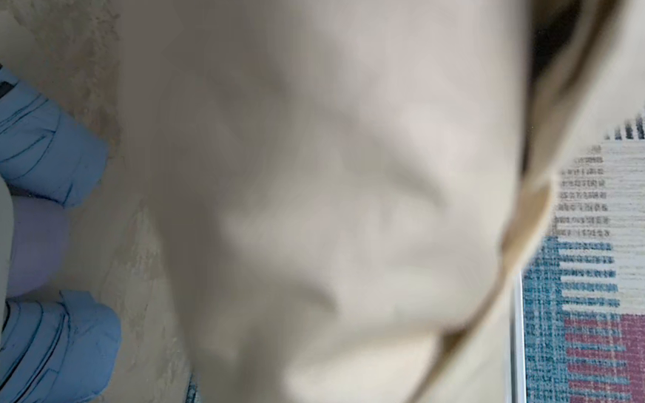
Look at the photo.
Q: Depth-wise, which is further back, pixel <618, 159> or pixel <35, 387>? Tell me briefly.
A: That would be pixel <618, 159>.
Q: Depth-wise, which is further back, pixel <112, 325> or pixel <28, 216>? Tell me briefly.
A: That would be pixel <112, 325>.
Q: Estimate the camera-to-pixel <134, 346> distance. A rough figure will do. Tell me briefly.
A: The depth is 570 mm.
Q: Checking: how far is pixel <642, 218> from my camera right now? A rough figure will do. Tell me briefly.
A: I'd estimate 578 mm.
